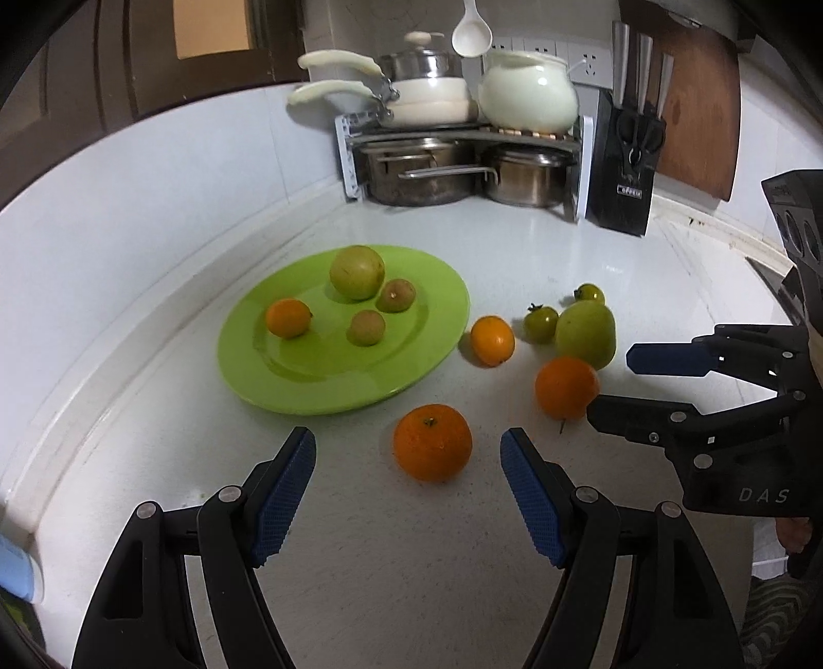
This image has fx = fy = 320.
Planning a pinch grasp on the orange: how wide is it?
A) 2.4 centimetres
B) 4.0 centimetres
B
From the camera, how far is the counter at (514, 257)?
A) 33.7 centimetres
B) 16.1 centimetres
A
